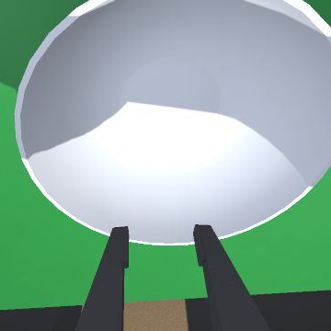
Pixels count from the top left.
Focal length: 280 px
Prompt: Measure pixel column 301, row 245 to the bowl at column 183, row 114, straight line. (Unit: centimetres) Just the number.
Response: 24.8

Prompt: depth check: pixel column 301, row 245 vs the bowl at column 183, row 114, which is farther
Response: pixel column 301, row 245

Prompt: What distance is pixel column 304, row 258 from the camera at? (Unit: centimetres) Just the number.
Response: 37.8

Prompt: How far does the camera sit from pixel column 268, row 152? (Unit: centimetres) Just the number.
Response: 21.2

